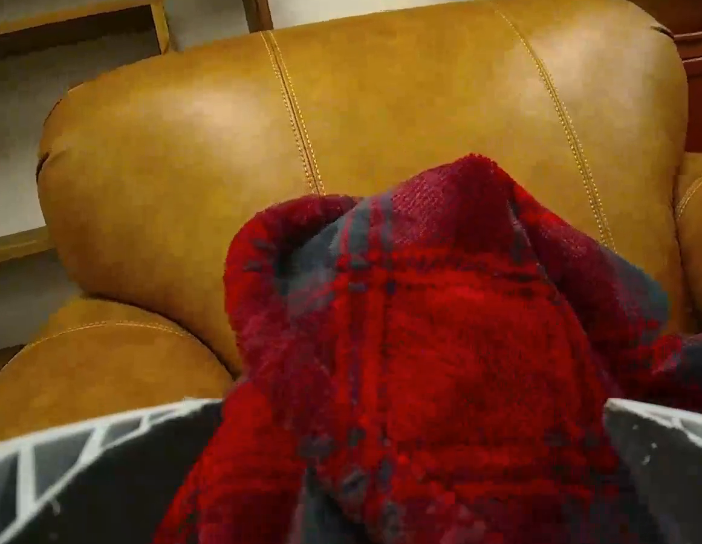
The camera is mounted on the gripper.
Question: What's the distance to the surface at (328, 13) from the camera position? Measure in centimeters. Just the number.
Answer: 156.6

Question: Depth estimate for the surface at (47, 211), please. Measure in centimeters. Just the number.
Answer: 64.5

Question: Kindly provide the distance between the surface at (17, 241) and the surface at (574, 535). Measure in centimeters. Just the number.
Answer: 151.5

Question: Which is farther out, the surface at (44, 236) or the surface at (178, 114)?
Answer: surface at (44, 236)

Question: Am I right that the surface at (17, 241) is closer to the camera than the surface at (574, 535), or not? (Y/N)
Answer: N

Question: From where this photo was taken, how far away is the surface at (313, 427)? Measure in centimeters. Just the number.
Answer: 13.0

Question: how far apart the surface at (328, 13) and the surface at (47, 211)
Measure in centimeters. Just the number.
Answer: 115.2

